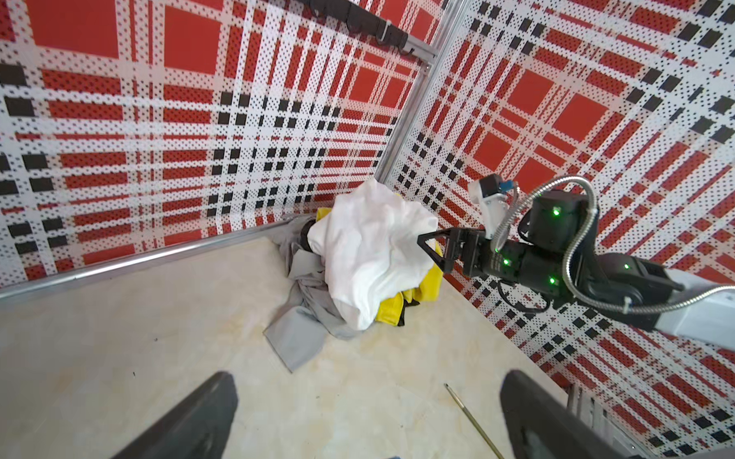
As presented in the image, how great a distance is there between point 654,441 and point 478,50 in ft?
3.074

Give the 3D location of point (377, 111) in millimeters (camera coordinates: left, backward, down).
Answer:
(-27, -737, -294)

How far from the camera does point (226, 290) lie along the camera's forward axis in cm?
50.8

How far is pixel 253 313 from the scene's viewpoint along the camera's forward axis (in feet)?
1.630

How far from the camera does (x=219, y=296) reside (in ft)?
1.618

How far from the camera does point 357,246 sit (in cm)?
51.7

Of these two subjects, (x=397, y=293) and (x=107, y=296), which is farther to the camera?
(x=397, y=293)

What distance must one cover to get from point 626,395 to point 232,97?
3.330 feet

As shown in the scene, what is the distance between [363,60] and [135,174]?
47.1 cm

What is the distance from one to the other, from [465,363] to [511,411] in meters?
0.585

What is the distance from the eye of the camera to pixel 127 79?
35.8cm

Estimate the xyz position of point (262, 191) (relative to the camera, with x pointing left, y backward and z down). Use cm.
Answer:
(24.9, -65.2, -8.4)

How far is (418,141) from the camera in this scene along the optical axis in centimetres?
82.2

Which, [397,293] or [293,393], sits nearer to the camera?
[293,393]

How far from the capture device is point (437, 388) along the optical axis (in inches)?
20.91

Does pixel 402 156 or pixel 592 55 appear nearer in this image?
pixel 592 55

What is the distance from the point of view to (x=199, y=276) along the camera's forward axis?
0.506m

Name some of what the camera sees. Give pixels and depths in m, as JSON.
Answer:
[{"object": "cloth", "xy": [299, 333], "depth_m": 0.492}]
